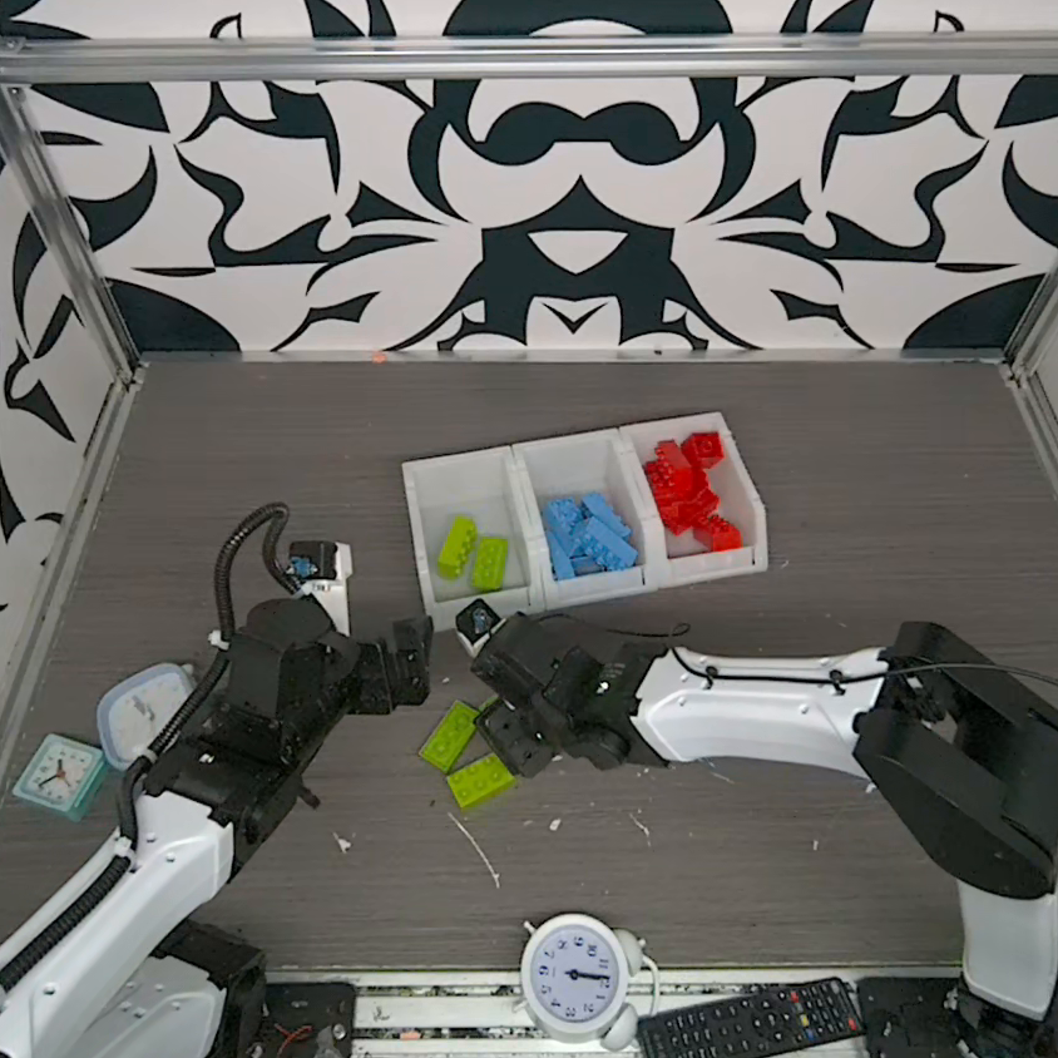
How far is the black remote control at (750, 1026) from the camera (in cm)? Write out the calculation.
Edge pixels: (641, 1049), (859, 1003)
Actual span ≈ 18.2 cm
Span in the image = √((859 - 641)² + (1049 - 1003)²) = 223 px
Focal length ≈ 950 px
Distance = focal length × actual span / span in the image = 950 × 18.2 / 223 = 77.5 cm
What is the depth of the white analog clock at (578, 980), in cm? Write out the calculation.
Edge pixels: (522, 980), (633, 980)
Actual span ≈ 8.8 cm
Span in the image = 633 - 522 = 111 px
Distance = focal length × actual span / span in the image = 950 × 8.8 / 111 = 75.3 cm
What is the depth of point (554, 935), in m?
0.773
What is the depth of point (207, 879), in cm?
56.8
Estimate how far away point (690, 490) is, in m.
1.041
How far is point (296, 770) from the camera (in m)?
0.639
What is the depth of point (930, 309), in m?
1.243
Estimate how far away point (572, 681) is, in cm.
71.3
